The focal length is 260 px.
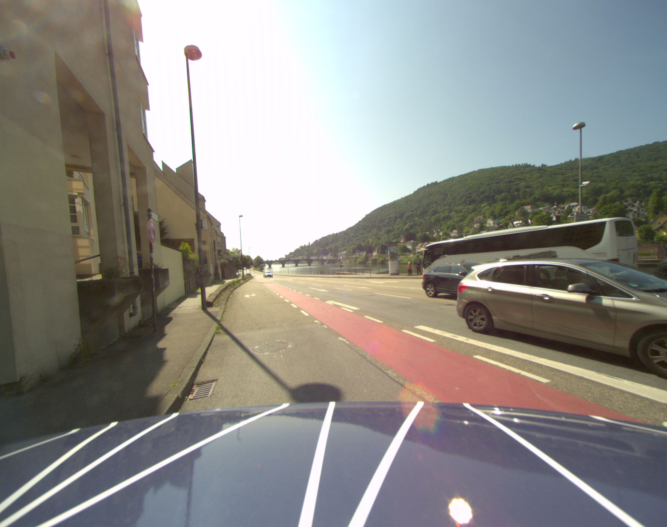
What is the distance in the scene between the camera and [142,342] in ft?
20.0

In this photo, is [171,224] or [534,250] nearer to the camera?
[534,250]

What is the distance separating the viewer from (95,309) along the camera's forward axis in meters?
4.59

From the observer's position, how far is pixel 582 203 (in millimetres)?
17798

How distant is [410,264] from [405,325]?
81.4 ft

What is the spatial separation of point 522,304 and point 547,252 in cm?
1421

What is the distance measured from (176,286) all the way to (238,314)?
6689 mm

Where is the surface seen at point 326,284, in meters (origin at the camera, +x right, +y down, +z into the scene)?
(-0.60, 2.09, 25.39)

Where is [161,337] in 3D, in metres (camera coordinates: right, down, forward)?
(-4.36, 1.88, 6.55)

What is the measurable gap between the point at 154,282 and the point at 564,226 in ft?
64.7

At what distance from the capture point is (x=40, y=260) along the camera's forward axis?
373 cm

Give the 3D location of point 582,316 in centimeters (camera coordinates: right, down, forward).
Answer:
(369, 79, 384)

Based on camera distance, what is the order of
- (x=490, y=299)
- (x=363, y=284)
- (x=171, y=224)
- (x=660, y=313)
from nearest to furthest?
(x=660, y=313)
(x=490, y=299)
(x=363, y=284)
(x=171, y=224)

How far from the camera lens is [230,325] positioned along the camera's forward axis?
26.9 feet

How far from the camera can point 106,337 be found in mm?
5526

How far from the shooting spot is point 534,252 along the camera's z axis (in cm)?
1593

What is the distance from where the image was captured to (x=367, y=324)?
24.3ft

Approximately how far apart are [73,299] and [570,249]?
66.1 ft

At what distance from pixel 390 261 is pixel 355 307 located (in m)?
24.2

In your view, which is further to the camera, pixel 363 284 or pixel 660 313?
pixel 363 284

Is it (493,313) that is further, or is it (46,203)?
(493,313)

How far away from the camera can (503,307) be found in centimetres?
495

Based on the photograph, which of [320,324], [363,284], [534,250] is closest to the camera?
[320,324]
